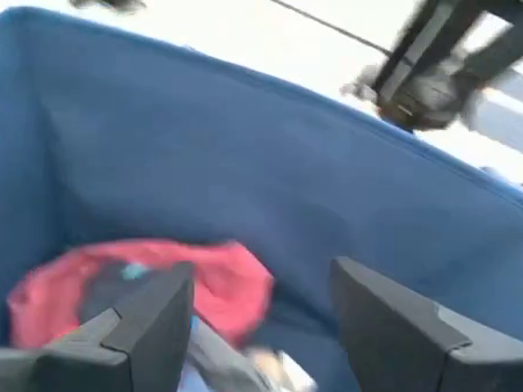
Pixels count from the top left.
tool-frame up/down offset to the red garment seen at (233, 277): 128 mm down
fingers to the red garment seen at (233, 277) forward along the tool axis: 223 mm
